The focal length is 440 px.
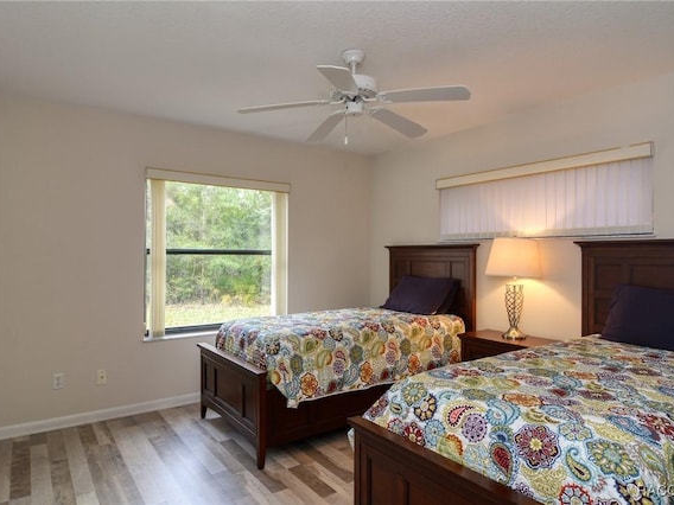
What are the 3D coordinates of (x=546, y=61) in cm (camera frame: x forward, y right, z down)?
(273, 130, -119)

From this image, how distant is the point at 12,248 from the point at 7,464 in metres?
1.50

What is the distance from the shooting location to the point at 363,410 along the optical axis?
11.0ft

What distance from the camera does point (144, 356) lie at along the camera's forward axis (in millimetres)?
3900

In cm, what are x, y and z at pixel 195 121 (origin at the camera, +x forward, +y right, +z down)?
(402, -127, -118)

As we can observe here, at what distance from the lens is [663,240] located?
2.87 metres

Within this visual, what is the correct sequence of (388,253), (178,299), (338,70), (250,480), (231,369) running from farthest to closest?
(388,253) > (178,299) > (231,369) > (250,480) > (338,70)

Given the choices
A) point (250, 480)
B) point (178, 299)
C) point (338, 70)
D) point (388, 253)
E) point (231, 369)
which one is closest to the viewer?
point (338, 70)

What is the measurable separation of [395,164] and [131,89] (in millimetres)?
2805

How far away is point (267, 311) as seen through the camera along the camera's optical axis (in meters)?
4.69

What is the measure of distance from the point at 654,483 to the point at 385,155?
4.34 m

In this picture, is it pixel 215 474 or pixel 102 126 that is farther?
pixel 102 126

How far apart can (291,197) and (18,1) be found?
285 centimetres

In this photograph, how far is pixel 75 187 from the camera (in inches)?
142

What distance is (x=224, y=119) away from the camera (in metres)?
3.93

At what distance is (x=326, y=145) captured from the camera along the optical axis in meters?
4.85

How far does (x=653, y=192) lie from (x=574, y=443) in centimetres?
239

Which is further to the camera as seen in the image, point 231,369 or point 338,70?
point 231,369

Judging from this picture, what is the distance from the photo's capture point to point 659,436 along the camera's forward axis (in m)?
1.39

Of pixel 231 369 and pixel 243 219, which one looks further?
pixel 243 219

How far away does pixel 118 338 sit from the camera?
3.78 m

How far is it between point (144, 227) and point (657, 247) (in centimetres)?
394

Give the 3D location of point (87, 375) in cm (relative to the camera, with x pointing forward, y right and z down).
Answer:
(363, -202, 100)
